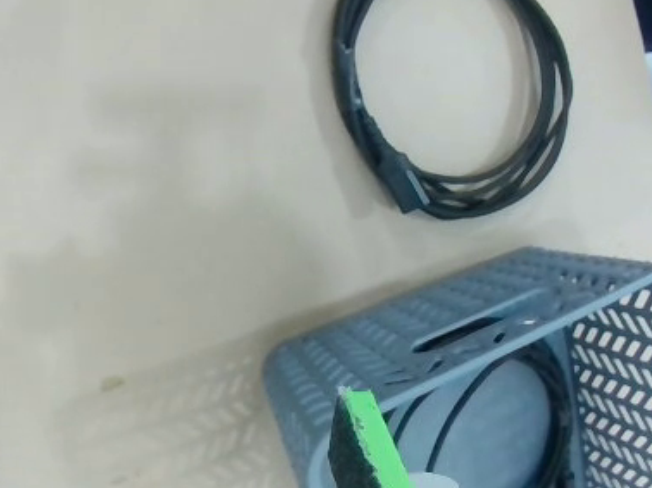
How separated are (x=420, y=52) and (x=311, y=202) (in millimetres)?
107

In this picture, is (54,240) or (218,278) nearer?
(54,240)

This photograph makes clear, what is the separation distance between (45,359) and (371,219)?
19.5cm

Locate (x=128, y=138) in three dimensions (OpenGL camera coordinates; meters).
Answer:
(-0.100, 0.053, -0.305)

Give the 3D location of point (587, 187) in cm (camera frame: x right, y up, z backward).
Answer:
(17.6, 3.8, -39.7)

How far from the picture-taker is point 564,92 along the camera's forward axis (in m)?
0.360

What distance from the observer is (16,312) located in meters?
0.299

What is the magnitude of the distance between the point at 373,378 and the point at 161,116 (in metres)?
0.167

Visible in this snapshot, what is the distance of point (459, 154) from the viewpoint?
36.4 centimetres

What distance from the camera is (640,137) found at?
1.337 feet

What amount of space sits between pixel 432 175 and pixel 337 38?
3.70 inches

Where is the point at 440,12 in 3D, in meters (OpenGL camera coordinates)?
(0.067, 0.136, -0.347)

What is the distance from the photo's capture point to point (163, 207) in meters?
0.316

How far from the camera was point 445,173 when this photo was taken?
36.2 centimetres

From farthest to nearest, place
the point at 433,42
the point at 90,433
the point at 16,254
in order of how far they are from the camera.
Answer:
the point at 433,42, the point at 90,433, the point at 16,254

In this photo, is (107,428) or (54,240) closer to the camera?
(54,240)

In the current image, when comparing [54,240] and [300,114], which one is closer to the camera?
[54,240]

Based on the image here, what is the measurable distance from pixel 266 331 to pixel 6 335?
0.467 feet

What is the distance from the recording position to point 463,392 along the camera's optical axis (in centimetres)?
38.5

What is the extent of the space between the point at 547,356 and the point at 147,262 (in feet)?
0.852

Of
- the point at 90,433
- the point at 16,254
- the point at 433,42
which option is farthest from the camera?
the point at 433,42

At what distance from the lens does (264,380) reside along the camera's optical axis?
340 millimetres

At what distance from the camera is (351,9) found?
0.316 metres
